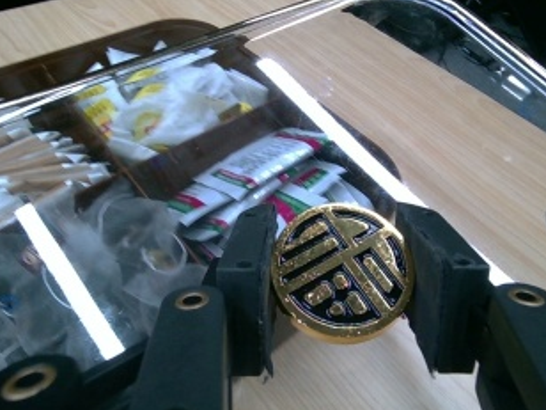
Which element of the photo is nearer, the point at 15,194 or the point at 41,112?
the point at 15,194

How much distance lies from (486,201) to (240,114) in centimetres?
20.3

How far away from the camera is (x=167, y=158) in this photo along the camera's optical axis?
250 mm

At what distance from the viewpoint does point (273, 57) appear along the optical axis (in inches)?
15.95

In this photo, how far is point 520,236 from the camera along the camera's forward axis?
272mm

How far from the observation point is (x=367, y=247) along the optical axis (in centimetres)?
9.1

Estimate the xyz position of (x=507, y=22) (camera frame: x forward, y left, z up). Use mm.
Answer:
(1776, -1143, 890)

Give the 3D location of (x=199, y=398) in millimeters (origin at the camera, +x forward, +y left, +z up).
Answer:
(49, 9, -24)

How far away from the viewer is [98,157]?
256 millimetres

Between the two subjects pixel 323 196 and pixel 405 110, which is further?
pixel 405 110

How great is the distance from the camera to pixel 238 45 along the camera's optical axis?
30.4 cm

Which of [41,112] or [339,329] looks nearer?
[339,329]

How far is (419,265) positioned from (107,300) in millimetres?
151

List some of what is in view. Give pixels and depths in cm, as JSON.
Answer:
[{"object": "lid", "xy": [481, 126], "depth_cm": 34.8}]

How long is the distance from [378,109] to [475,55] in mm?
1570

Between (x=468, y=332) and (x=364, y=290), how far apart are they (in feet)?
0.075

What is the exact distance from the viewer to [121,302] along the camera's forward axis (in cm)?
18.3

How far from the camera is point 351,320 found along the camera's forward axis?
0.272 feet
